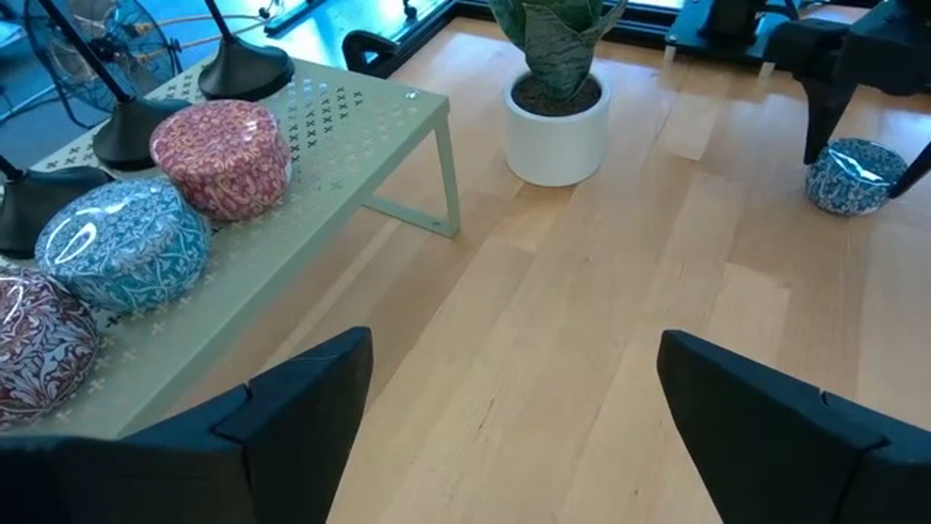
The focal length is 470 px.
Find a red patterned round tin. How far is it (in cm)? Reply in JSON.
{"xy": [50, 339], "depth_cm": 18.1}
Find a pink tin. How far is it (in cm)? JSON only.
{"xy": [218, 146], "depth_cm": 23.1}
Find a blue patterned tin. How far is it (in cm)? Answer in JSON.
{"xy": [124, 242], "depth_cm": 19.9}
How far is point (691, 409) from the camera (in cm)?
9.2
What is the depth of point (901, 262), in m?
0.365
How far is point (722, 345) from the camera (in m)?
0.336
